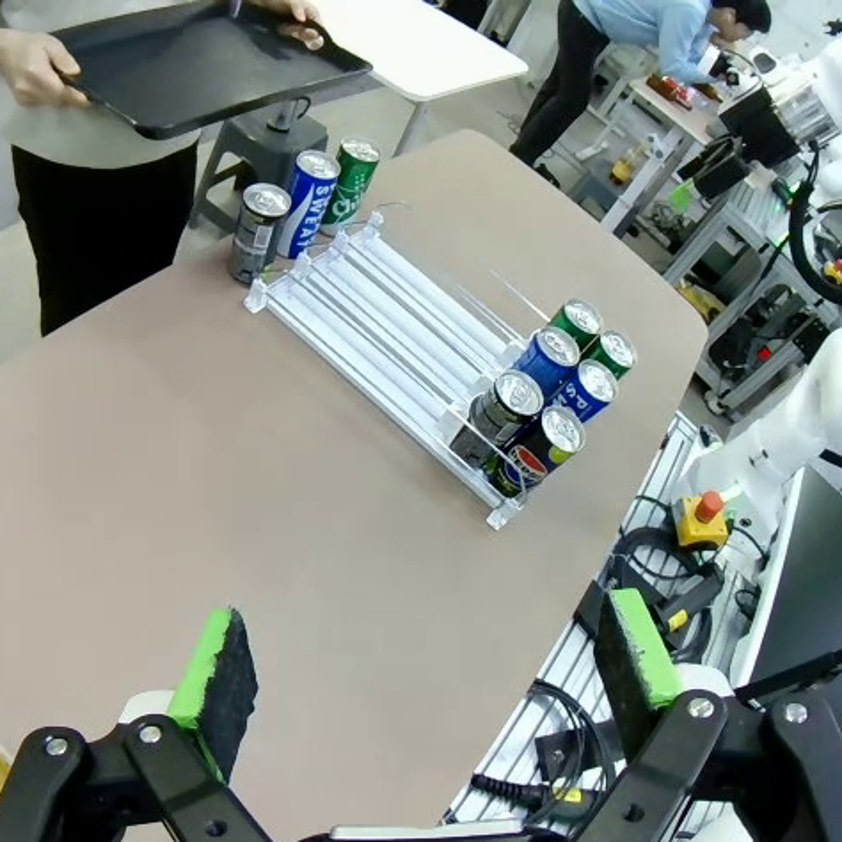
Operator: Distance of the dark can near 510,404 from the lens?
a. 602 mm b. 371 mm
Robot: a. 602 mm
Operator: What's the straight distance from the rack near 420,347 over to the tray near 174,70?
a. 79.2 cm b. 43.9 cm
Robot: b. 43.9 cm
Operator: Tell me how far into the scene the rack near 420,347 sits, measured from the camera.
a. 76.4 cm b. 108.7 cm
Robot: a. 76.4 cm
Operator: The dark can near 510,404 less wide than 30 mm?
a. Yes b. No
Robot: b. No
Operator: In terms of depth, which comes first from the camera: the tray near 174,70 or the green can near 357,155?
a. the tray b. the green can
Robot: a. the tray
